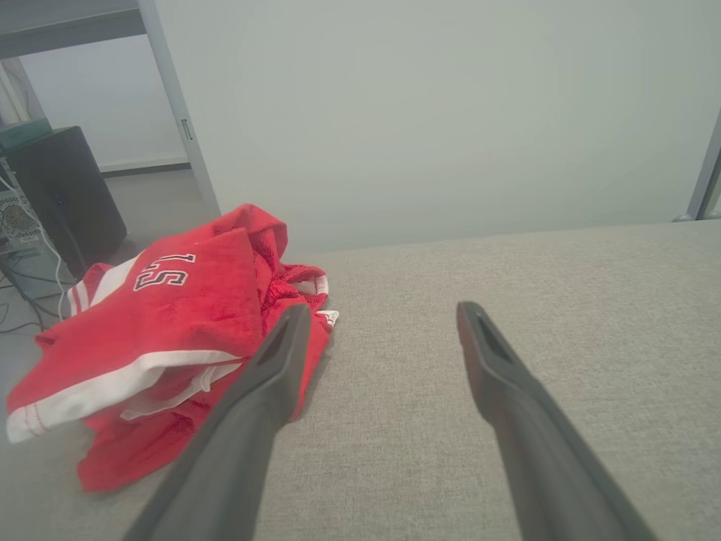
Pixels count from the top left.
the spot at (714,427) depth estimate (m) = 0.19
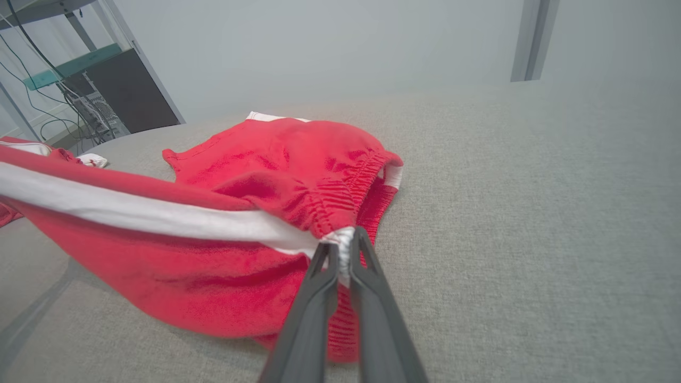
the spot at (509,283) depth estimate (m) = 0.14
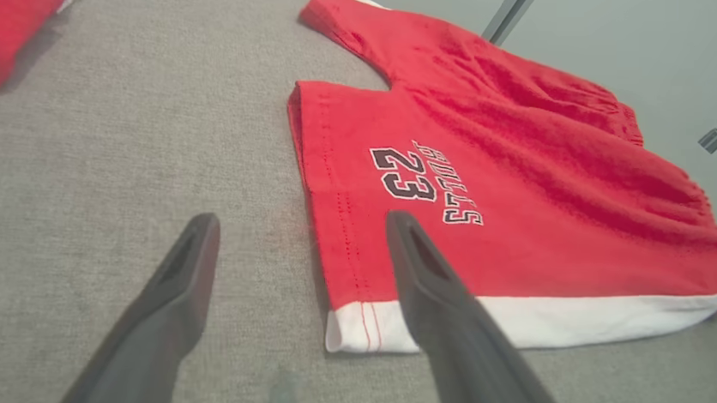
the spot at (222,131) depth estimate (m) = 0.20
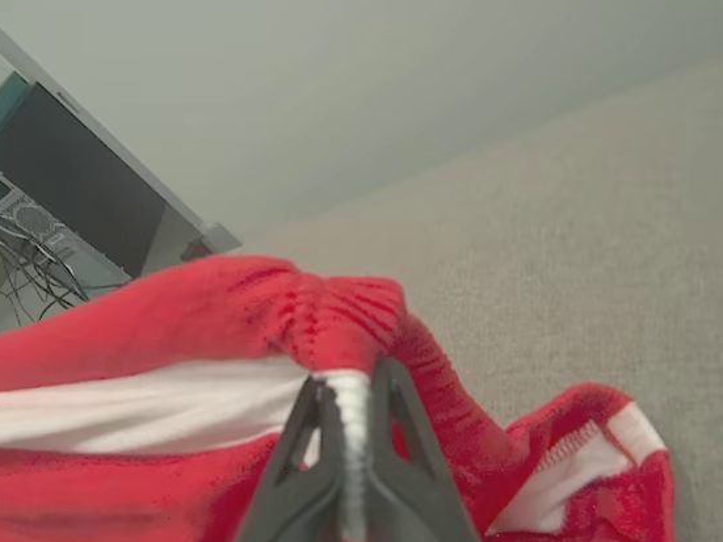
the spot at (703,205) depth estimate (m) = 0.30
